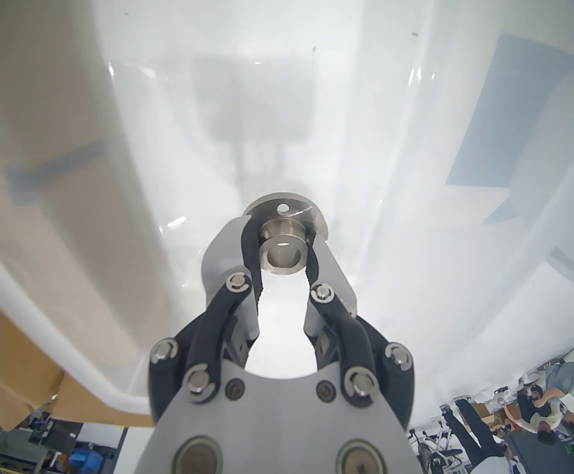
the metal flanged bushing near x=288, y=212 depth (from camera):
126 millimetres
true distance the metal flanged bushing near x=288, y=212 to the spot at pixel x=172, y=64:
100 millimetres
est. distance the spot at pixel x=240, y=73 to the spot at pixel x=67, y=279:
133 millimetres
camera depth of the spot at pixel x=240, y=73:
112 millimetres
farthest of the spot at pixel x=263, y=280 and the spot at pixel x=110, y=64:
the spot at pixel x=263, y=280
